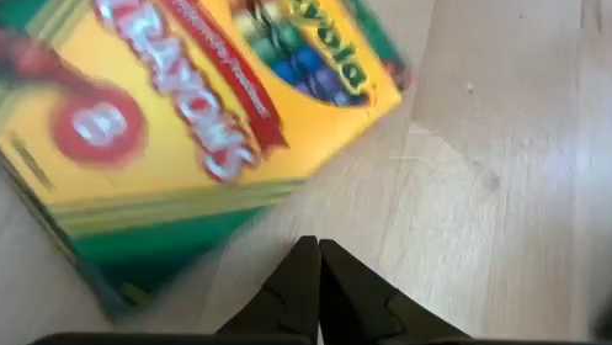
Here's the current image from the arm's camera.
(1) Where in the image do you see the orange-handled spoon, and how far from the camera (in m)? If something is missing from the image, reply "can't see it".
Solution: can't see it
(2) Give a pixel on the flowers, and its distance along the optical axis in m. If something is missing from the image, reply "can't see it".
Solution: can't see it
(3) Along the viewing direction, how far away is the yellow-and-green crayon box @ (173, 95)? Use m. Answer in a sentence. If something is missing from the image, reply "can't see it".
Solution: I'd estimate 0.099 m.
